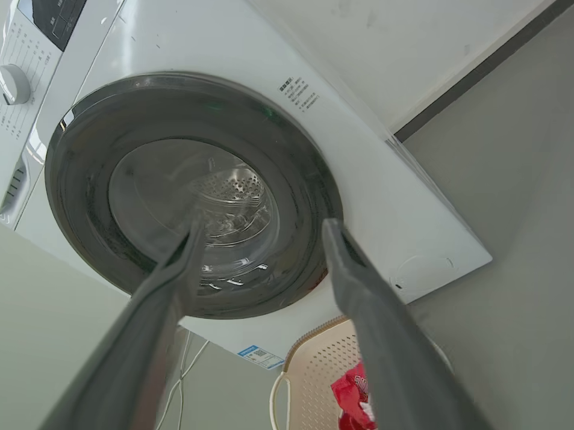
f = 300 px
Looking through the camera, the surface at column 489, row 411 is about 47.1 cm away.
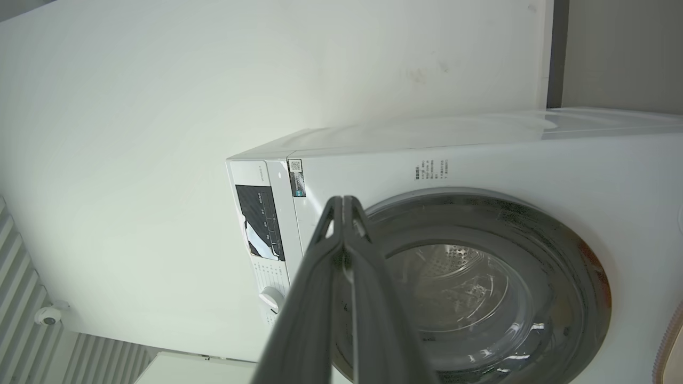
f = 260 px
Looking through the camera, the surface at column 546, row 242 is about 36.9 cm away.
